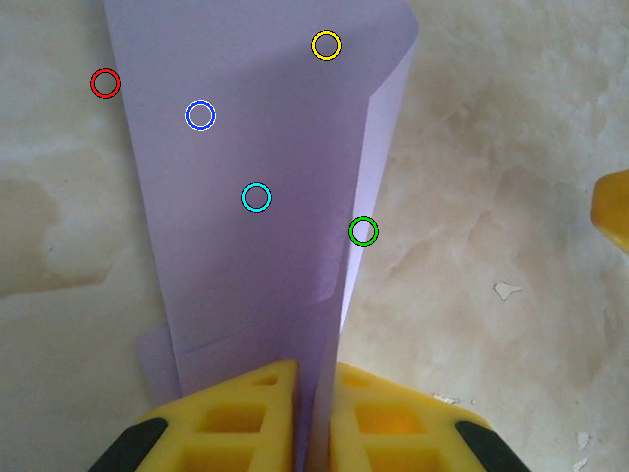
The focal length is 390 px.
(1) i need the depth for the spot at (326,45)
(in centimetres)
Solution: 12.4 cm
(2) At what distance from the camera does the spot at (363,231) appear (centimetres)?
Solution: 11.8 cm
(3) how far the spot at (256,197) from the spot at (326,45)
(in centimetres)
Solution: 5.9 cm
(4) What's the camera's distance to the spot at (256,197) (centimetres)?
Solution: 10.3 cm
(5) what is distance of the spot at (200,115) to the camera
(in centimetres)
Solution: 9.8 cm
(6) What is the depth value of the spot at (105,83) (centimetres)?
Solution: 8.9 cm
